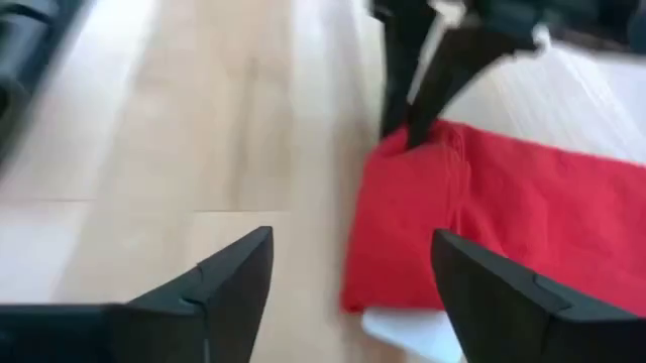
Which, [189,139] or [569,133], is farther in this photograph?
[569,133]

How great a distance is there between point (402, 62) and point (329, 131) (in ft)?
0.176

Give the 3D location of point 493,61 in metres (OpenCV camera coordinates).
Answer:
(0.080, -0.058, 0.154)

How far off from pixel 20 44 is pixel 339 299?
23.9 centimetres

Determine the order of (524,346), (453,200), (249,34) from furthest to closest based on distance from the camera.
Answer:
(249,34) > (453,200) > (524,346)

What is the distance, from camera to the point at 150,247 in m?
0.148

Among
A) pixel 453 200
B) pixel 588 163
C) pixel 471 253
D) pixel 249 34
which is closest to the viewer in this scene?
pixel 471 253

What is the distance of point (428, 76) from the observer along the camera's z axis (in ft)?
0.558

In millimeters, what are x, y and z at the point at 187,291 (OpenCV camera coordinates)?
(-26, 21, 62)

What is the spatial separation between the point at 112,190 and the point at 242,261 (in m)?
0.120

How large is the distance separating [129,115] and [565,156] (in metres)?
0.252

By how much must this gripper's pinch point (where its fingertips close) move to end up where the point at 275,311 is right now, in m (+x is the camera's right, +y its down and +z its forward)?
(-0.031, 0.036, 0.031)

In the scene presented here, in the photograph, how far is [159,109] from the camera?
7.29 inches

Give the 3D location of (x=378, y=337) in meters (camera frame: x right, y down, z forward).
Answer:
(0.023, 0.064, 0.135)

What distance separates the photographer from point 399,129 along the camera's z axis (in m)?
0.188

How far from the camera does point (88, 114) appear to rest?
17.9 cm

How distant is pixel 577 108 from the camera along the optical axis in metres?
0.220

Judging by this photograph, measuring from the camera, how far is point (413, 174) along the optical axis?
0.170m

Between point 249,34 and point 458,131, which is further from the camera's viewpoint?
point 249,34

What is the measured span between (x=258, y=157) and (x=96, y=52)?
129mm

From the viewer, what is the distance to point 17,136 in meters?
0.169

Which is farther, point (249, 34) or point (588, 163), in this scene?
point (249, 34)

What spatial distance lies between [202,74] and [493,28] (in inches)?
6.33

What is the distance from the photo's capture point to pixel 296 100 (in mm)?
198

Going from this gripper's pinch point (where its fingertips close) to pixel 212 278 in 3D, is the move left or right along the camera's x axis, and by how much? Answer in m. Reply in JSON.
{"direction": "left", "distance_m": 0.033}

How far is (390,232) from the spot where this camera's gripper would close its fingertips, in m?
0.047

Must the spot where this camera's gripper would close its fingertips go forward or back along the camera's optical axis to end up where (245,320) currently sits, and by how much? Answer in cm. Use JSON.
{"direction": "back", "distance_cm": 3.1}
